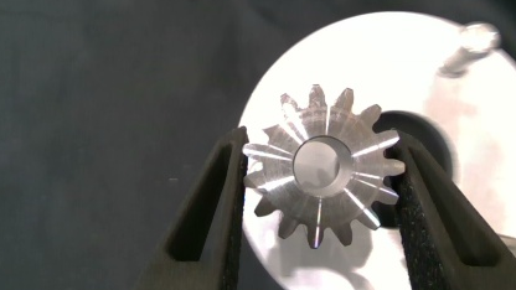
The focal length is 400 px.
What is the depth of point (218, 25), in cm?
17.9
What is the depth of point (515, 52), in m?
0.181
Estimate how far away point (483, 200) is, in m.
0.168
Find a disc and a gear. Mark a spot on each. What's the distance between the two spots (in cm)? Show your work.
Disc: at (377, 55), depth ≈ 17.0 cm
Gear: at (320, 177), depth ≈ 10.4 cm
Difference in the image plane ≈ 5.7 cm
Depth difference = 17.0 - 10.4 = 6.6 cm
Distance = √(difference in the image plane² + depth difference²) = √(5.7² + 6.6²) = 8.7 cm
